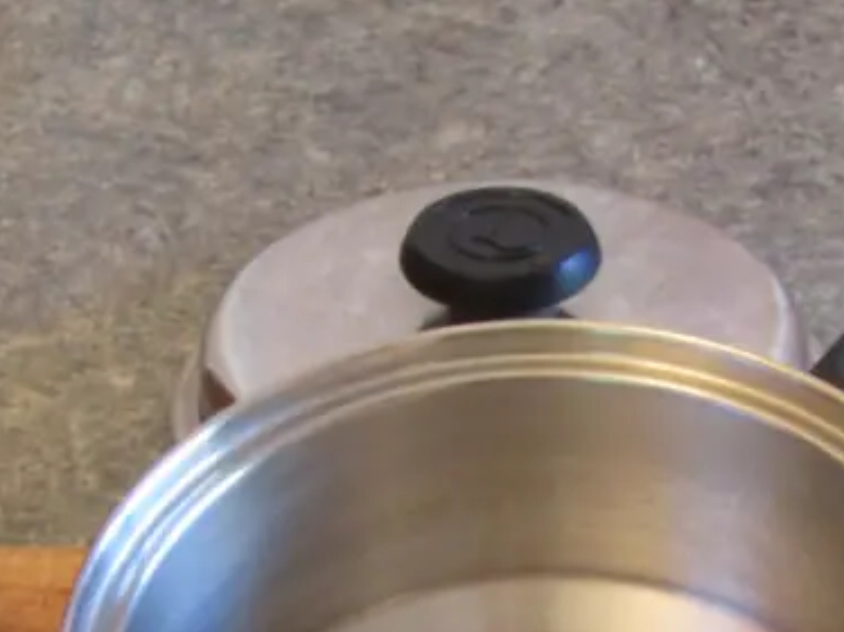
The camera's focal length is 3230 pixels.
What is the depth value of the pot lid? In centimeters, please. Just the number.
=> 79.4
